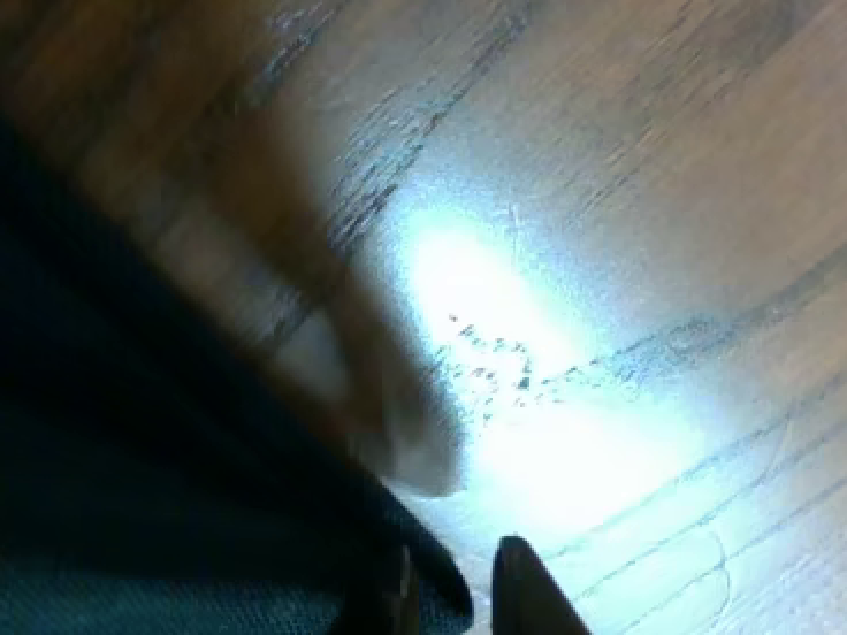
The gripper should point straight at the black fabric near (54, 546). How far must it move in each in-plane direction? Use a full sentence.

Centering the claw on the black fabric near (54, 546) means moving it 4.5 cm left and 1.3 cm up.

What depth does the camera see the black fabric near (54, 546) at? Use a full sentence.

In this image, the depth of the black fabric near (54, 546) is roughly 8.5 cm.

